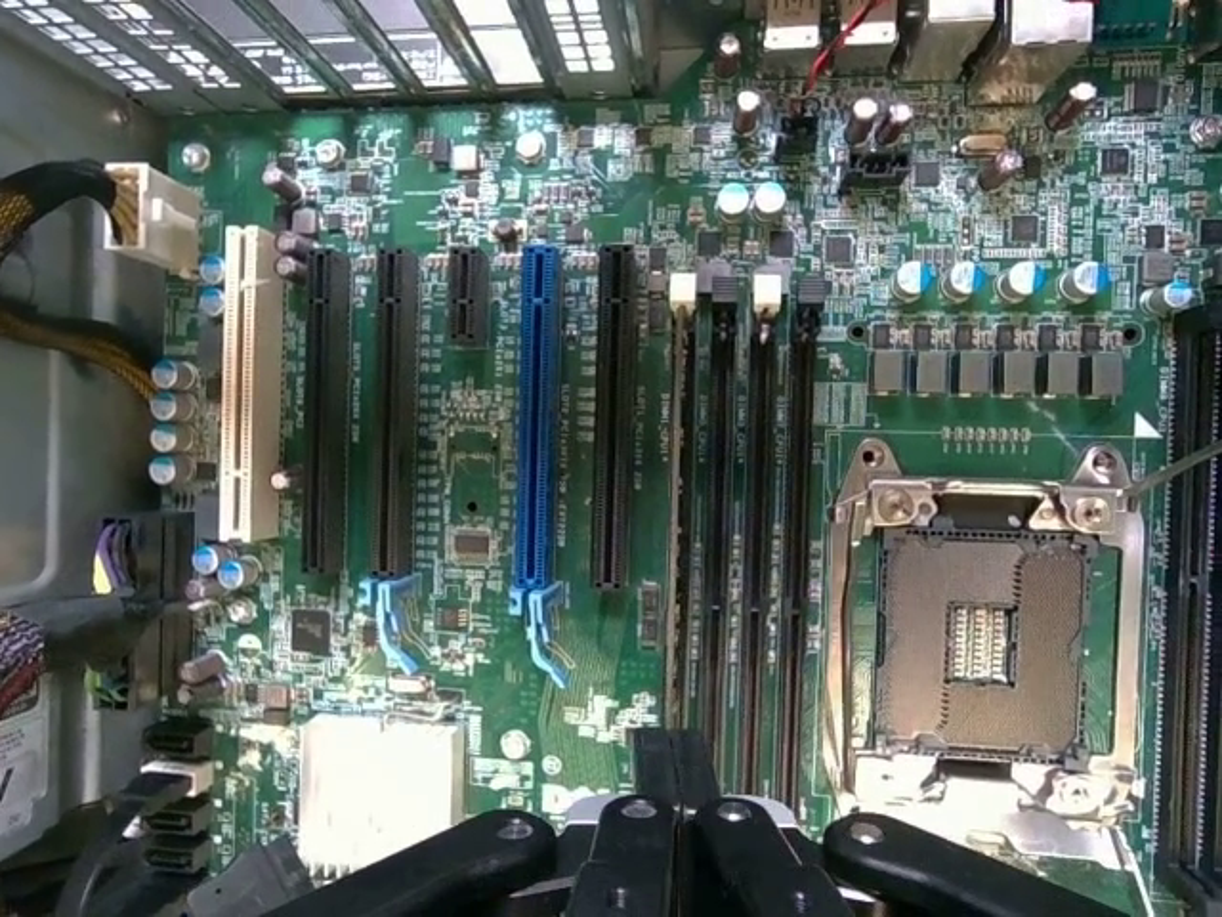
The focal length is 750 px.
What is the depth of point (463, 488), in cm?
21.1
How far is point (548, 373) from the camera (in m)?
0.200
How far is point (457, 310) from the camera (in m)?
0.201
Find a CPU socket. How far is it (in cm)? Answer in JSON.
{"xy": [984, 621], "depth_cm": 19.2}
